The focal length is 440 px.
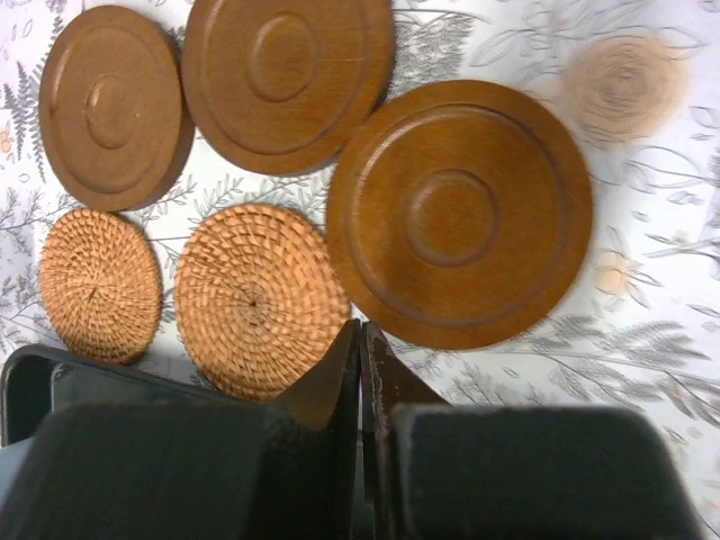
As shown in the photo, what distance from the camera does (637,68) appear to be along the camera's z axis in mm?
159

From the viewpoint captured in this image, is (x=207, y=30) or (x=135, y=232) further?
(x=135, y=232)

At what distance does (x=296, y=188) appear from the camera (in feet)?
0.704

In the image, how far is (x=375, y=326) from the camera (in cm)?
13.6

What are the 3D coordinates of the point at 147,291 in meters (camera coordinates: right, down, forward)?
(-0.123, 0.010, 0.250)

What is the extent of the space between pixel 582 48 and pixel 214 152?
17.5 cm

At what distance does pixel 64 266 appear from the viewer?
0.273 metres

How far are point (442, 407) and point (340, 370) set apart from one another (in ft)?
0.214

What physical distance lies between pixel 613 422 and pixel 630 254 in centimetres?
15.7

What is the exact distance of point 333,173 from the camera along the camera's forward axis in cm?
19.4

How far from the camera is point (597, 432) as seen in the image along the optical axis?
0.106 ft

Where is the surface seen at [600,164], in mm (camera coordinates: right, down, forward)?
(90, -42, 166)

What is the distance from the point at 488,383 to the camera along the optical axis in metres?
0.190

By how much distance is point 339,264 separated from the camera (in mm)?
200

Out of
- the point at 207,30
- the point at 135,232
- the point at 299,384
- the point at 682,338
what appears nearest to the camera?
the point at 299,384

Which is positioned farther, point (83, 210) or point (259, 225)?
point (83, 210)

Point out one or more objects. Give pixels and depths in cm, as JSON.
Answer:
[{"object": "dark brown wooden disc coaster", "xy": [459, 212], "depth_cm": 17.8}]

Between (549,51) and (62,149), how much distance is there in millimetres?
267
